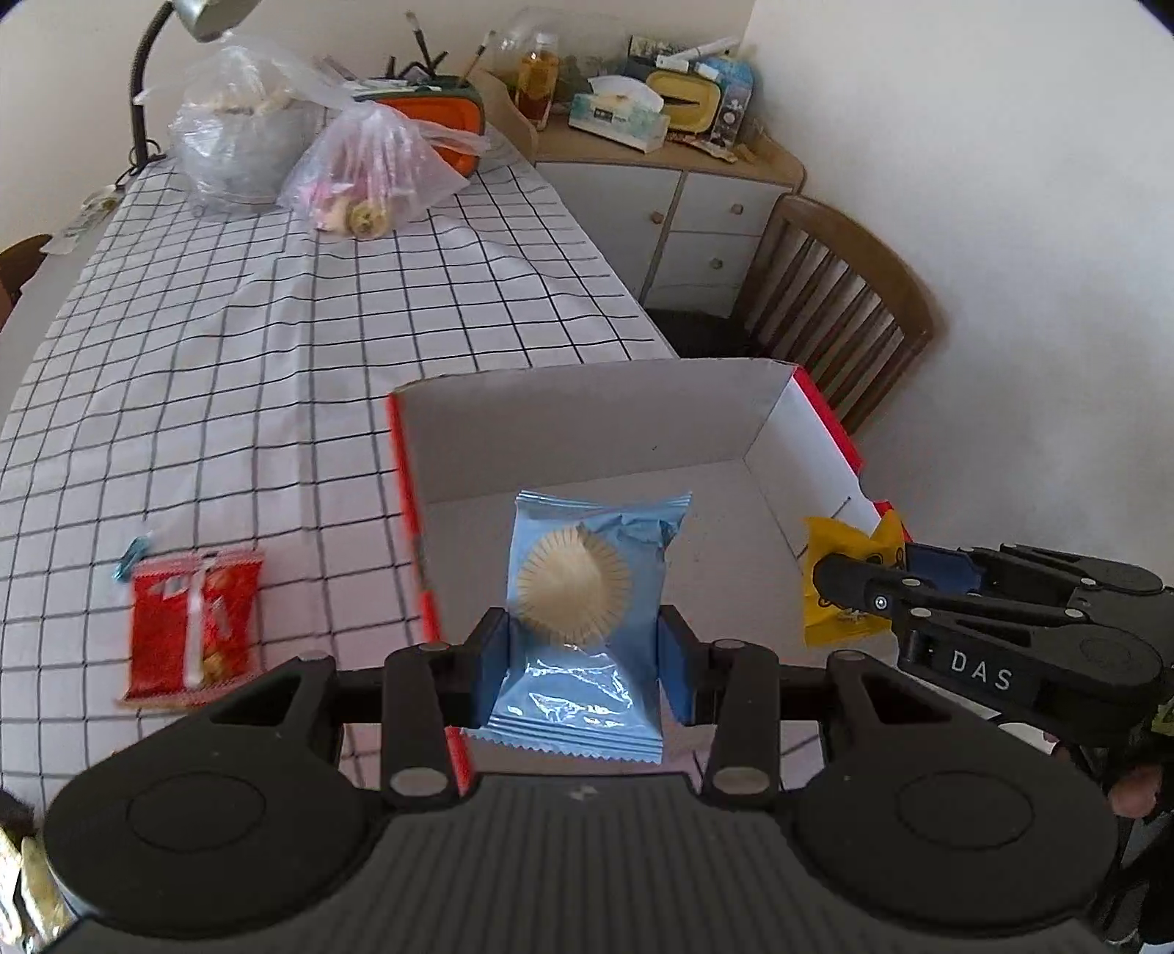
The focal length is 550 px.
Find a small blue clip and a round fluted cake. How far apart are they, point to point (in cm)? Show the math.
Small blue clip: pixel (130, 559), depth ≈ 27.9 cm
Round fluted cake: pixel (587, 616), depth ≈ 13.6 cm
Offset in the image plane ≈ 31.0 cm
Depth offset = 27.9 - 13.6 = 14.3 cm
Distance = sqrt(offset in the image plane^2 + depth offset^2) = sqrt(31.0^2 + 14.3^2) = 34.1 cm
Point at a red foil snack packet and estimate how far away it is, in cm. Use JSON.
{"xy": [195, 630], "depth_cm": 24.7}
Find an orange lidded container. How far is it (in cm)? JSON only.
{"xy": [441, 115], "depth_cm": 54.6}
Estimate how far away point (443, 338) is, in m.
0.474
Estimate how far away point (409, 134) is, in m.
0.481
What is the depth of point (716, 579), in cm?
37.9
